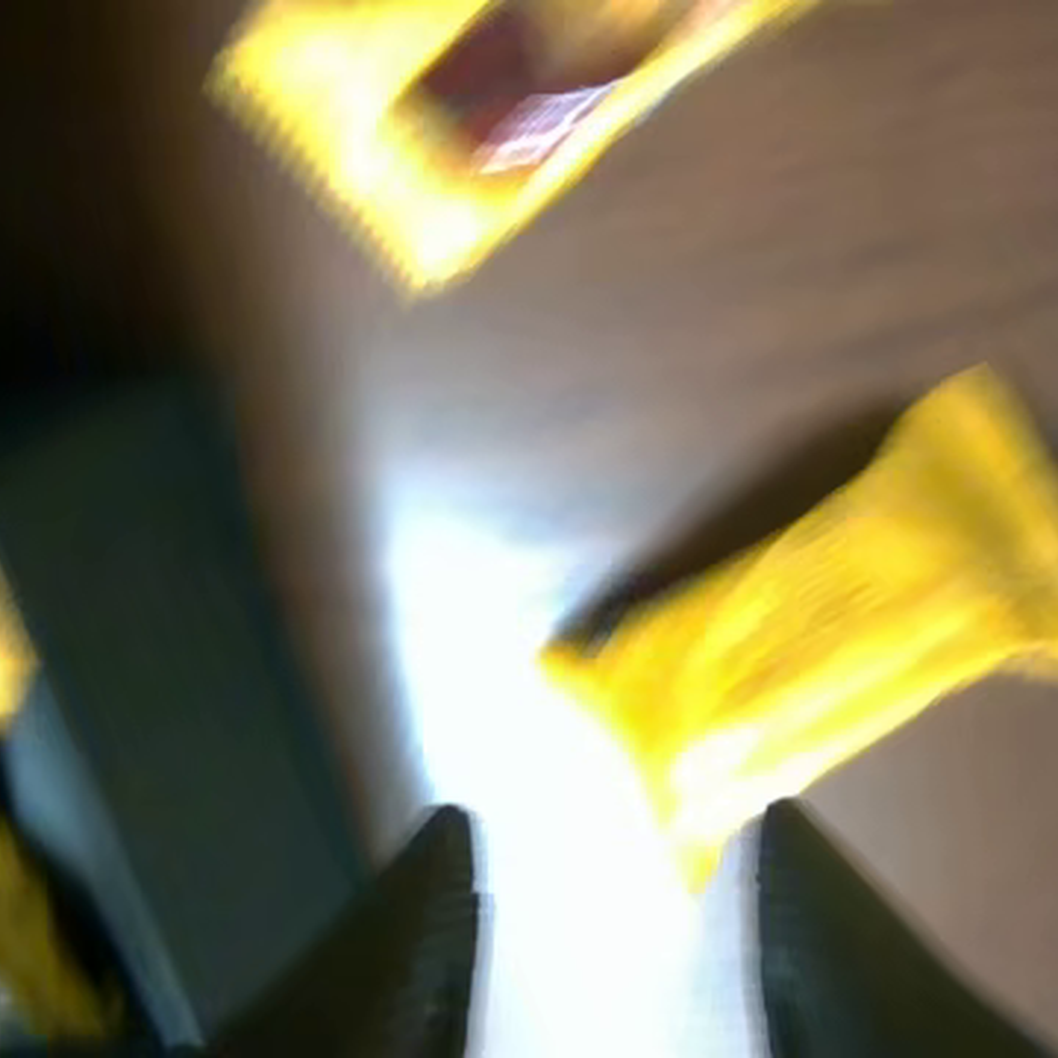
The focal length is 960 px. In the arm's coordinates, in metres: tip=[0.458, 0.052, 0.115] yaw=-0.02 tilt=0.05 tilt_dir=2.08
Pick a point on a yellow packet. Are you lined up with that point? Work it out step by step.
Yellow packet: at (445, 107)
Spot straight below the gripper: (620, 471)
Gap right in the picture ≈ -0.029 m
Gap up in the picture ≈ 0.073 m
Picture right, in the arm's axes = (cos(yaw), sin(yaw)) = (cos(-0.02), sin(-0.02)) = (1.000, -0.020)
Picture up, in the arm's axes = (-sin(yaw), cos(yaw)) = (0.020, 1.000)
Move = gap right × picture right + gap up × picture up = -0.029 × (1.000, -0.020) + 0.073 × (0.020, 1.000) = (-0.028, 0.074) m
New position = tip + move = (0.458, 0.052) + (-0.028, 0.074) = (0.430, 0.126) m
Distance to move = √((-0.028)² + 0.074²) = 0.079 m
Lined up (within 0.02 m)? 0.079 ≥ 0.02, so no
